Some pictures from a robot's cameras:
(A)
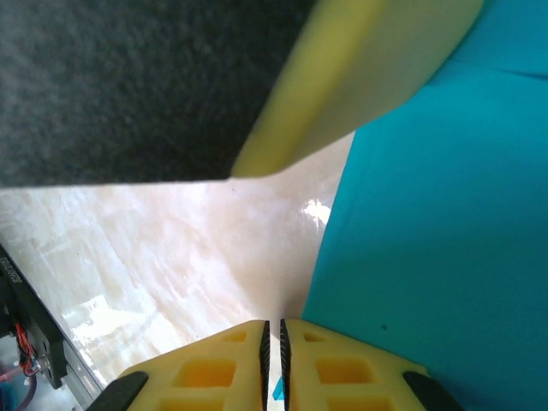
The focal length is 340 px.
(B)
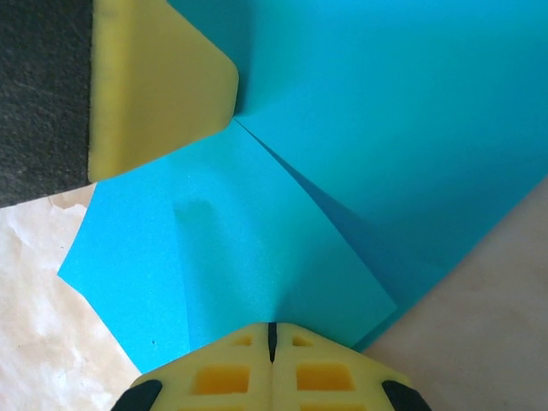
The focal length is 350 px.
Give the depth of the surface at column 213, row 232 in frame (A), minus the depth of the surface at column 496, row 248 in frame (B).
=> 37 mm.
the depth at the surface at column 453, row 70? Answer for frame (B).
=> 66 mm.
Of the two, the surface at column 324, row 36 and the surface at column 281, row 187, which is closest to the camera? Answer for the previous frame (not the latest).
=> The surface at column 324, row 36.
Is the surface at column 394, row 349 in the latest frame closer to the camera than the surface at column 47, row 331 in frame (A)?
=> Yep.
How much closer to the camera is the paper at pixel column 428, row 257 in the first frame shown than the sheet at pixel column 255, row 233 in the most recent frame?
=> 30 mm.
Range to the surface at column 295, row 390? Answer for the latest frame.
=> 60 mm.
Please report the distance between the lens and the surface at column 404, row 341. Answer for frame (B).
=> 78 mm.
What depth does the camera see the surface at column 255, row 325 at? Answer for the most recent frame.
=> 87 mm.
